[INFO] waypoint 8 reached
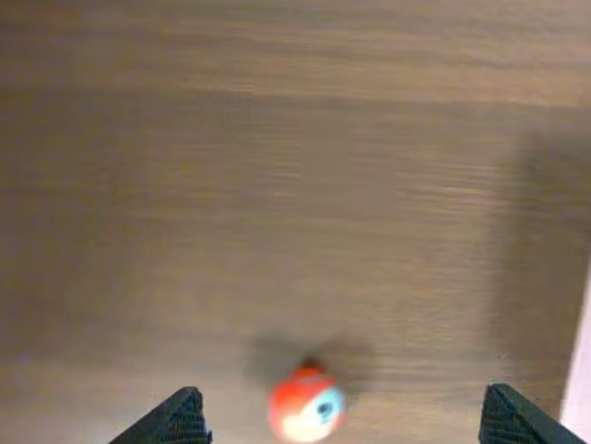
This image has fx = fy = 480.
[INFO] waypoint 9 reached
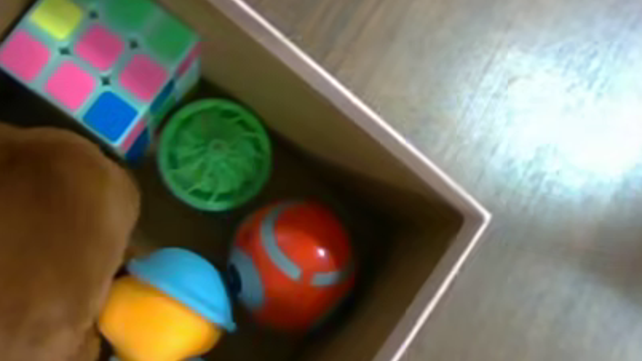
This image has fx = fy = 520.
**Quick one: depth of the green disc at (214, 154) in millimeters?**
238 mm

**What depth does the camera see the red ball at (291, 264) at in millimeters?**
229 mm

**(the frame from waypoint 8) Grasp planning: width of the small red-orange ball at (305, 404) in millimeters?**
63 mm

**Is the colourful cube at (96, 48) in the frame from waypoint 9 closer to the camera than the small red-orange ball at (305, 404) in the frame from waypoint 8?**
Yep

